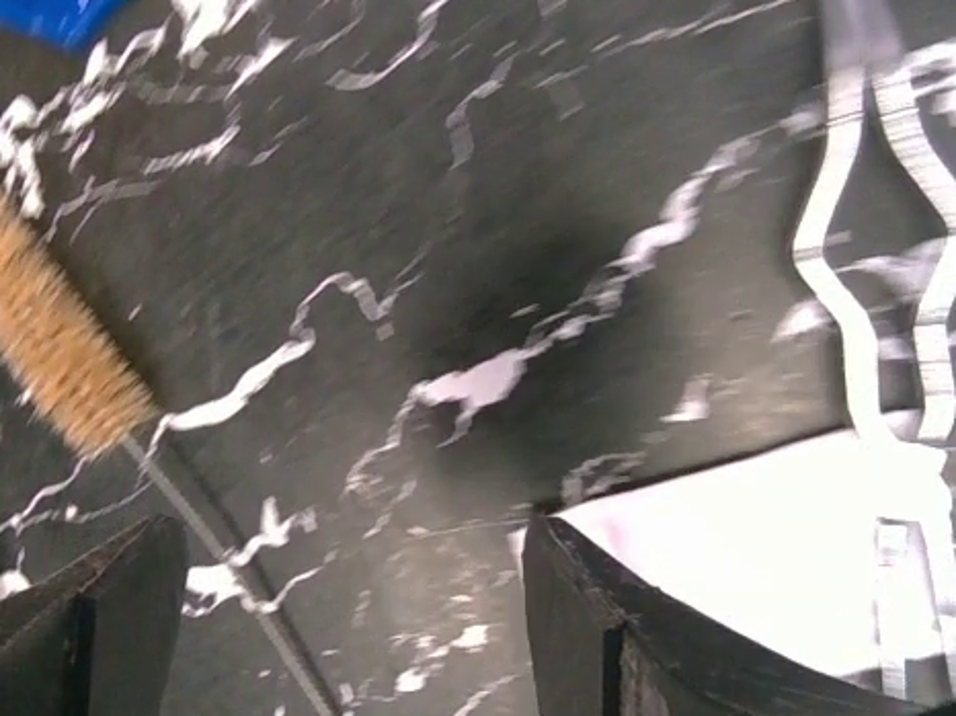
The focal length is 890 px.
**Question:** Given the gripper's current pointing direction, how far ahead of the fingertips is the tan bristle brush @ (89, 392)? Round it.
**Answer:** 3 in.

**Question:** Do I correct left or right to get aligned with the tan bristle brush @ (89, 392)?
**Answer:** Left.

